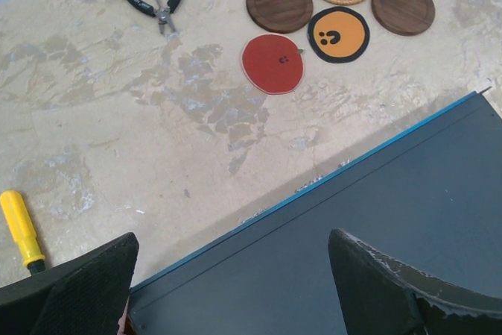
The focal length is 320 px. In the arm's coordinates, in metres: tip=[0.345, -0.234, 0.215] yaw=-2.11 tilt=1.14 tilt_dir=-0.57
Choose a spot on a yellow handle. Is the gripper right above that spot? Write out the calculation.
Yellow handle: pixel (11, 201)
Spot straight below the gripper: (231, 259)
Offset right in the image ≈ -0.224 m
Offset up in the image ≈ 0.057 m
Image right, in the arm's axes = (cos(yaw), sin(yaw)) = (cos(-2.11), sin(-2.11)) = (-0.513, -0.858)
Image up, in the arm's axes = (-sin(yaw), cos(yaw)) = (0.858, -0.513)
Move = offset right × image right + offset up × image up = -0.224 × (-0.513, -0.858) + 0.057 × (0.858, -0.513) = (0.164, 0.163) m
Target = tip + move = (0.345, -0.234) + (0.164, 0.163) = (0.509, -0.071) m
Length of the move = √(0.164² + 0.163²) = 0.231 m
Lined up (within 0.02 m)? 0.231 ≥ 0.02, so no
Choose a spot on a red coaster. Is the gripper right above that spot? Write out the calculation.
Red coaster: pixel (272, 59)
Spot straight below the gripper: (231, 259)
Offset right in the image ≈ 0.046 m
Offset up in the image ≈ 0.250 m
Image right, in the arm's axes = (cos(yaw), sin(yaw)) = (cos(-2.11), sin(-2.11)) = (-0.513, -0.858)
Image up, in the arm's axes = (-sin(yaw), cos(yaw)) = (0.858, -0.513)
Move = offset right × image right + offset up × image up = 0.046 × (-0.513, -0.858) + 0.250 × (0.858, -0.513) = (0.191, -0.168) m
Target = tip + move = (0.345, -0.234) + (0.191, -0.168) = (0.536, -0.402) m
Length of the move = √(0.191² + (-0.168)²) = 0.254 m
Lined up (within 0.02 m)? 0.254 ≥ 0.02, so no
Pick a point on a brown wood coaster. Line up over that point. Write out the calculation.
Brown wood coaster: pixel (281, 15)
Spot straight below the gripper: (231, 259)
Offset right in the image ≈ 0.059 m
Offset up in the image ≈ 0.315 m
Image right, in the arm's axes = (cos(yaw), sin(yaw)) = (cos(-2.11), sin(-2.11)) = (-0.513, -0.858)
Image up, in the arm's axes = (-sin(yaw), cos(yaw)) = (0.858, -0.513)
Move = offset right × image right + offset up × image up = 0.059 × (-0.513, -0.858) + 0.315 × (0.858, -0.513) = (0.240, -0.212) m
Target = tip + move = (0.345, -0.234) + (0.240, -0.212) = (0.585, -0.446) m
Length of the move = √(0.240² + (-0.212)²) = 0.320 m
Already lined up (within 0.02 m)? 0.320 ≥ 0.02, so no
